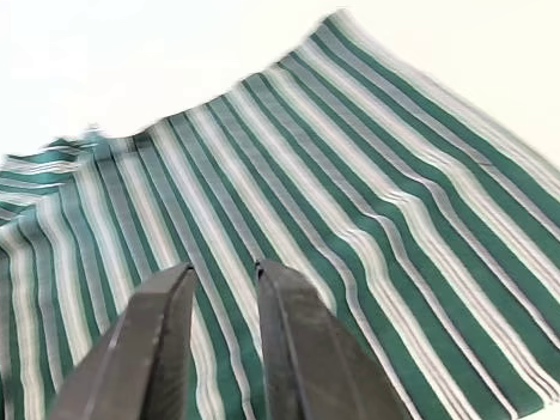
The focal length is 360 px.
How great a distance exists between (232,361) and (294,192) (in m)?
0.118

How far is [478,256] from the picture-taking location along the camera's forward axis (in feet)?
0.682

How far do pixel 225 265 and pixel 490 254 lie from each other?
0.148m

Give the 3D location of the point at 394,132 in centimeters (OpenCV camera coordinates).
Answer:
(7.8, -5.4, 26.7)

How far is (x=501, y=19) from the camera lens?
1.022 feet

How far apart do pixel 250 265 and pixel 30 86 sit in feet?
1.250

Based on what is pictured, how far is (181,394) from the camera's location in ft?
0.243

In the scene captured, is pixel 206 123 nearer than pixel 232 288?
No

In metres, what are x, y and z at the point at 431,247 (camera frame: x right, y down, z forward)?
(0.084, 0.021, 0.216)

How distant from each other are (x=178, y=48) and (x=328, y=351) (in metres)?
0.392

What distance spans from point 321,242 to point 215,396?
4.23 inches

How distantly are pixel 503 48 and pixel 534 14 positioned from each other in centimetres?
4.8

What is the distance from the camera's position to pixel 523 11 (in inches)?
12.31

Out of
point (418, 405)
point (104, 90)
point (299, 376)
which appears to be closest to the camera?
point (299, 376)

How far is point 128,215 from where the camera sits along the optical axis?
26.5cm

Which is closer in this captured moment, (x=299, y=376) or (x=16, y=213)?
(x=299, y=376)

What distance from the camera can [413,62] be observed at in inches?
11.90

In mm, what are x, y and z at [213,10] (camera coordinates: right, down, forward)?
(-76, -224, 415)

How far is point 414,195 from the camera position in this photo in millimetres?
234

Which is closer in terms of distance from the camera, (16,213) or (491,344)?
(491,344)

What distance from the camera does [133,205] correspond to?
27.1 cm

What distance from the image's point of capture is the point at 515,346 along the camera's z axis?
18.1 cm

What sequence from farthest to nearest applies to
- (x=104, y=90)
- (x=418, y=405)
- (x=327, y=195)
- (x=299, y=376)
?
(x=104, y=90)
(x=327, y=195)
(x=418, y=405)
(x=299, y=376)
